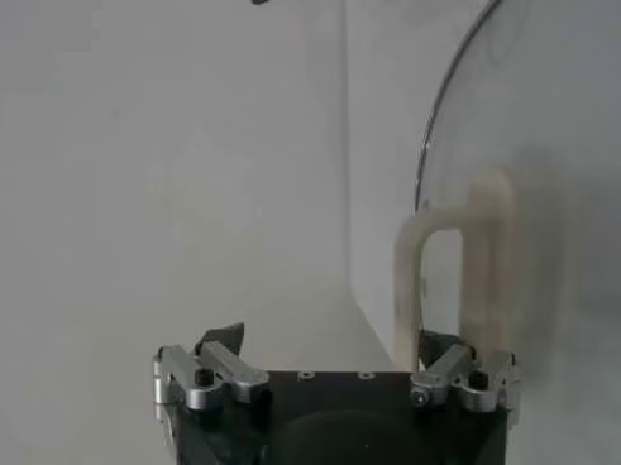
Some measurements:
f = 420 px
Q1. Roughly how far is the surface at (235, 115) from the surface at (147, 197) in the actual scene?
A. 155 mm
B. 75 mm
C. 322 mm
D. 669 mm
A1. A

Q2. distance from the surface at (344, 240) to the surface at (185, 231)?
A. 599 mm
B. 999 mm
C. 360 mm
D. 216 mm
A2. D

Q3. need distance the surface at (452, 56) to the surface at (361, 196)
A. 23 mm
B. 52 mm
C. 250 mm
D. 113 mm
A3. C

